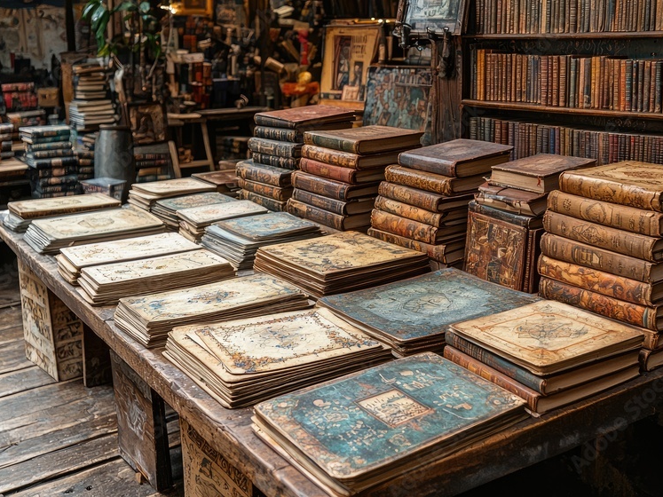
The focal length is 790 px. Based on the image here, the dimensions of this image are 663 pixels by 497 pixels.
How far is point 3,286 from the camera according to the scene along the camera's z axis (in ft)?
17.5

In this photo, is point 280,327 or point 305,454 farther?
point 280,327

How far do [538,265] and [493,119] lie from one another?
133 centimetres

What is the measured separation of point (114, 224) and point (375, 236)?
44.2 inches

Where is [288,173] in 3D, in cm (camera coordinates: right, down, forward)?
(-19, -33, 350)

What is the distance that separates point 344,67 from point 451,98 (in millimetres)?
3055

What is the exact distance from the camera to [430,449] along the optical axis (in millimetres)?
1576

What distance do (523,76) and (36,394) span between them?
101 inches

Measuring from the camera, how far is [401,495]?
5.05ft

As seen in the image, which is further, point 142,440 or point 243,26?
point 243,26

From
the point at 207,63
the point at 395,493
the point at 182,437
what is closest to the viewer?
the point at 395,493

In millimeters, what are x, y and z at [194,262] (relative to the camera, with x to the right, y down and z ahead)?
(-472, 48, 2767)

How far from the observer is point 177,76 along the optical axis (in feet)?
23.9

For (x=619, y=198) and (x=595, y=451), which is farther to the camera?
(x=595, y=451)

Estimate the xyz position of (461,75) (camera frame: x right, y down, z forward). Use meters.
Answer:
(0.58, -0.77, 3.51)

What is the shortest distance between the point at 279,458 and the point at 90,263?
56.8 inches

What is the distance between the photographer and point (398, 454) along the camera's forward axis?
153 cm

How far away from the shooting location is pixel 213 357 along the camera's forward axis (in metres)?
1.98

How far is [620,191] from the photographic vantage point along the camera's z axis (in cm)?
203

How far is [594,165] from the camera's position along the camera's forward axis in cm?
248

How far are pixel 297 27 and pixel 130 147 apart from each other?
2.63 meters

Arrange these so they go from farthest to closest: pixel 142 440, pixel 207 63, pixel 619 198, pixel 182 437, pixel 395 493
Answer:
1. pixel 207 63
2. pixel 142 440
3. pixel 182 437
4. pixel 619 198
5. pixel 395 493

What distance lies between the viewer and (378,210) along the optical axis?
2.99 metres
